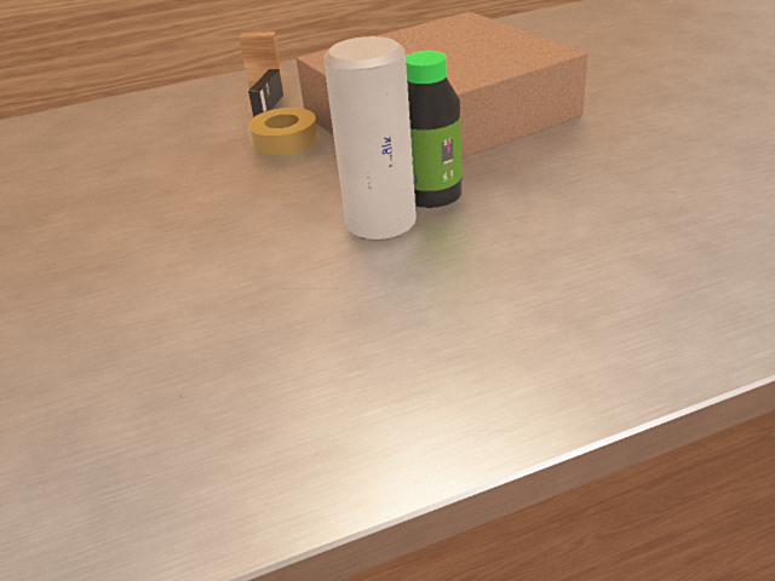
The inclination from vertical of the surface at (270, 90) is 1 degree.
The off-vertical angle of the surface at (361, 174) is 0 degrees.
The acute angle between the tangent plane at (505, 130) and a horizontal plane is 90 degrees.
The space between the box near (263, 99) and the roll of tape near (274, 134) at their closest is 29 mm.
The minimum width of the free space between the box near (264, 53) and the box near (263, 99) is 21 mm.
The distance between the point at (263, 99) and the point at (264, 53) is 79 mm.
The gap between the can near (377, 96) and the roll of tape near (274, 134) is 130 mm.
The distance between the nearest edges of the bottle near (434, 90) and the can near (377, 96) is 9 mm.
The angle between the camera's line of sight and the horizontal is 36 degrees.
